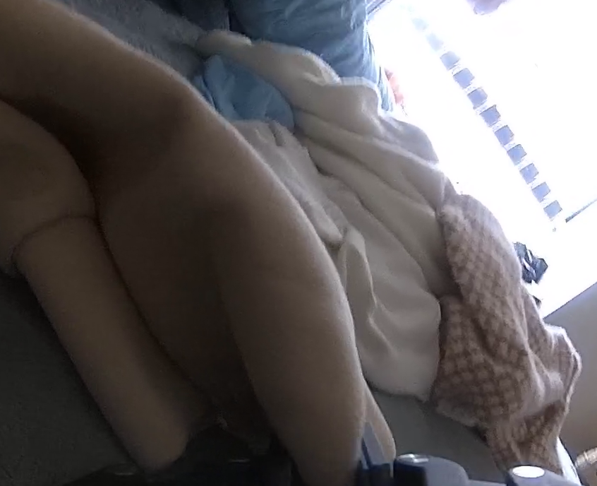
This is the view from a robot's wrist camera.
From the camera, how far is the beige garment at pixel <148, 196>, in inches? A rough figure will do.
5 in from the camera.
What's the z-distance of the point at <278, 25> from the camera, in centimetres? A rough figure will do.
Looks like 61 cm.
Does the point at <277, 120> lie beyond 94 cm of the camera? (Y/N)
N
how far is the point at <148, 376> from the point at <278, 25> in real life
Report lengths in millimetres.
Best guess: 572 mm.
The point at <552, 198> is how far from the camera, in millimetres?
I'd estimate 2625 mm.
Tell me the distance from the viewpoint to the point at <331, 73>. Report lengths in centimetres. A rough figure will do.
About 50 cm.
